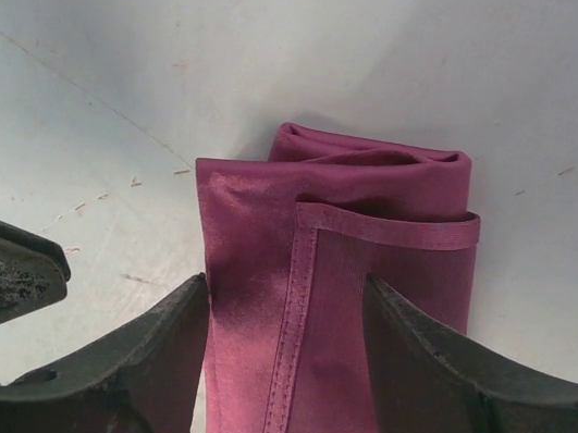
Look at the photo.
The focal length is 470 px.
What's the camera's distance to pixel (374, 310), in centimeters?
Maybe 12.8 centimeters.
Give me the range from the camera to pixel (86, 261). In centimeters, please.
Depth: 18.8 centimeters.
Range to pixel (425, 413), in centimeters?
Around 8.2 centimeters.
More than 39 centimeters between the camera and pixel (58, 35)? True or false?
False.
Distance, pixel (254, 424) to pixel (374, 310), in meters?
Just about 0.070 meters.
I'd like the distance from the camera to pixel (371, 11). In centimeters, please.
Around 15.2 centimeters.
